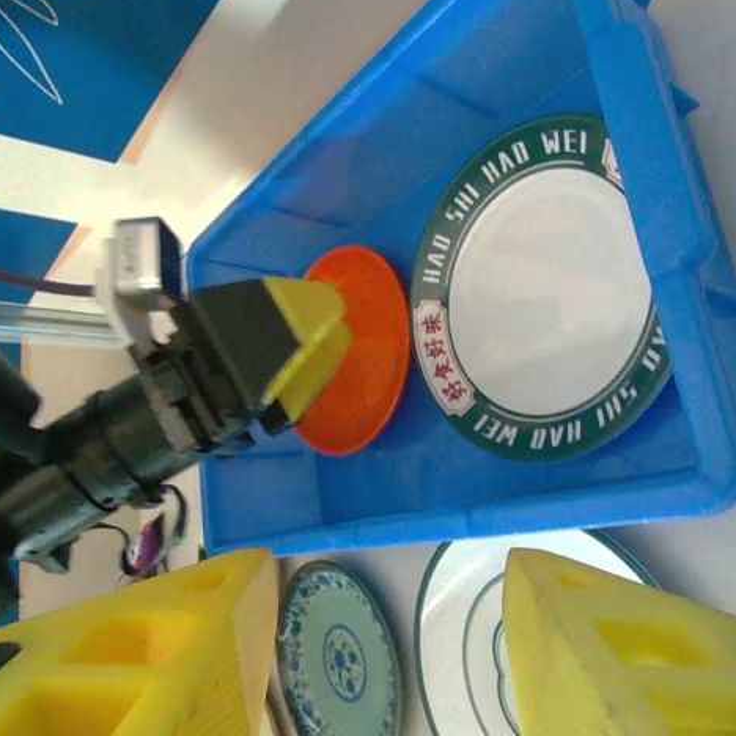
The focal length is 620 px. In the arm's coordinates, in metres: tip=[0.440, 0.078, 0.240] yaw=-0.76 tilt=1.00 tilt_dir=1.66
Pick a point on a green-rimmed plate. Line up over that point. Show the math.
Green-rimmed plate: at (540, 338)
Spot straight below the gripper: (735, 511)
Error right in the picture ≈ -0.122 m
Error up in the picture ≈ 0.073 m
Picture right, in the arm's axes = (cos(yaw), sin(yaw)) = (cos(-0.76), sin(-0.76)) = (0.725, -0.689)
Picture up, in the arm's axes = (-sin(yaw), cos(yaw)) = (0.689, 0.725)
Move = error right × picture right + error up × picture up = -0.122 × (0.725, -0.689) + 0.073 × (0.689, 0.725) = (-0.038, 0.137) m
Target = tip + move = (0.440, 0.078) + (-0.038, 0.137) = (0.402, 0.215) m
Distance to move = √((-0.038)² + 0.137²) = 0.142 m
Lined up to begin with (within 0.02 m)? 0.142 ≥ 0.02, so no
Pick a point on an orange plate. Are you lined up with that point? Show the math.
Orange plate: at (356, 404)
Spot straight below the gripper: (735, 511)
Error right in the picture ≈ -0.274 m
Error up in the picture ≈ 0.043 m
Picture right, in the arm's axes = (cos(yaw), sin(yaw)) = (cos(-0.76), sin(-0.76)) = (0.725, -0.689)
Picture up, in the arm's axes = (-sin(yaw), cos(yaw)) = (0.689, 0.725)
Move = error right × picture right + error up × picture up = -0.274 × (0.725, -0.689) + 0.043 × (0.689, 0.725) = (-0.169, 0.220) m
Target = tip + move = (0.440, 0.078) + (-0.169, 0.220) = (0.271, 0.298) m
Distance to move = √((-0.169)² + 0.220²) = 0.277 m
Lined up (within 0.02 m)? 0.277 ≥ 0.02, so no
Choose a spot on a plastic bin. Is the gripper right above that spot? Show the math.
Plastic bin: at (496, 55)
Spot straight below the gripper: (735, 511)
Error right in the picture ≈ -0.111 m
Error up in the picture ≈ 0.212 m
Picture right, in the arm's axes = (cos(yaw), sin(yaw)) = (cos(-0.76), sin(-0.76)) = (0.725, -0.689)
Picture up, in the arm's axes = (-sin(yaw), cos(yaw)) = (0.689, 0.725)
Move = error right × picture right + error up × picture up = -0.111 × (0.725, -0.689) + 0.212 × (0.689, 0.725) = (0.066, 0.230) m
Target = tip + move = (0.440, 0.078) + (0.066, 0.230) = (0.506, 0.308) m
Distance to move = √(0.066² + 0.230²) = 0.239 m
Lined up (within 0.02 m)? 0.239 ≥ 0.02, so no
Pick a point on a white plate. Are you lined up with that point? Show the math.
White plate: at (464, 672)
Spot straight below the gripper: (735, 511)
Error right in the picture ≈ -0.188 m
Error up in the picture ≈ -0.119 m
Picture right, in the arm's axes = (cos(yaw), sin(yaw)) = (cos(-0.76), sin(-0.76)) = (0.725, -0.689)
Picture up, in the arm's axes = (-sin(yaw), cos(yaw)) = (0.689, 0.725)
Move = error right × picture right + error up × picture up = -0.188 × (0.725, -0.689) + (-0.119) × (0.689, 0.725) = (-0.218, 0.043) m
Target = tip + move = (0.440, 0.078) + (-0.218, 0.043) = (0.222, 0.121) m
Distance to move = √((-0.218)² + 0.043²) = 0.222 m
Lined up (within 0.02 m)? 0.222 ≥ 0.02, so no
